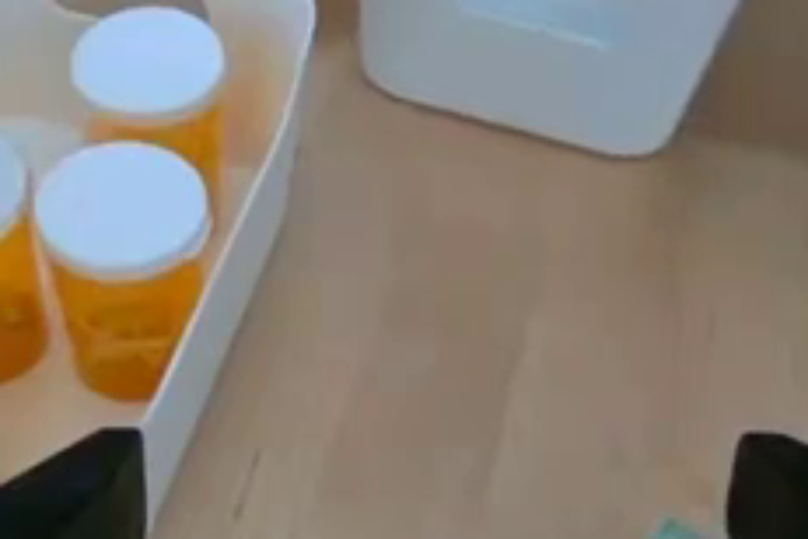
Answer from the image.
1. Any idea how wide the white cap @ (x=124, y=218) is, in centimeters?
4.4 centimeters.
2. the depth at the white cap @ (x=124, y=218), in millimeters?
294 millimeters.
